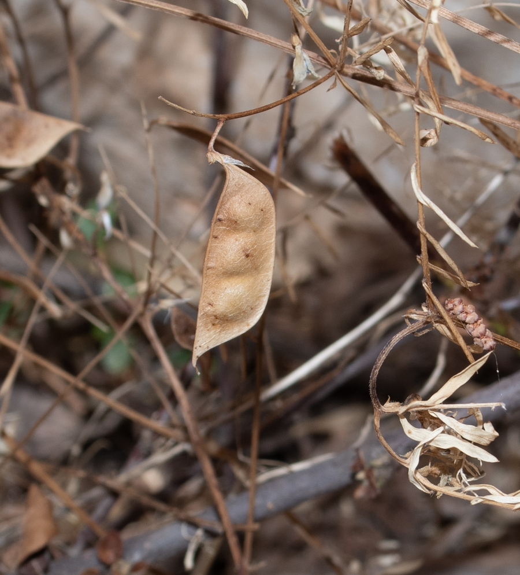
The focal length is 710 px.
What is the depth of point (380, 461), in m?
0.209
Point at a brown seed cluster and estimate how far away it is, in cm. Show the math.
Location: (471, 323)
Endpoints: (448, 298), (494, 348)
Size in pixels = √((494 - 448)² + (348 - 298)²) = 68 px
Actual size ≈ 1.4 cm
Distance = focal length · actual size / size in pixels = 710 · 1.4 / 68 = 14.6 cm
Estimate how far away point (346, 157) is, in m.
0.216
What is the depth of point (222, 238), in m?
0.151
